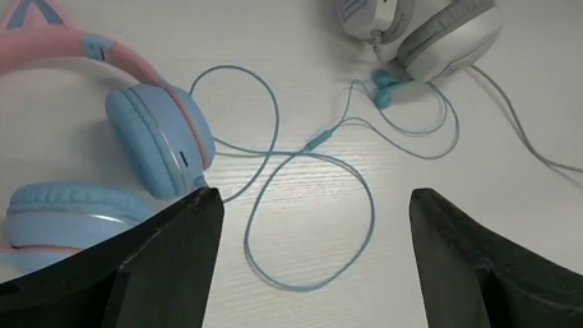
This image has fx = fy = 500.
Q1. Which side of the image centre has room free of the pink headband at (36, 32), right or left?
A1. right

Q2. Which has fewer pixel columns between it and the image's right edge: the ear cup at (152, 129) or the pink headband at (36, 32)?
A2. the ear cup

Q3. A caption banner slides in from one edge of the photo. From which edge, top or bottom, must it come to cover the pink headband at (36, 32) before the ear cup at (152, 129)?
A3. top

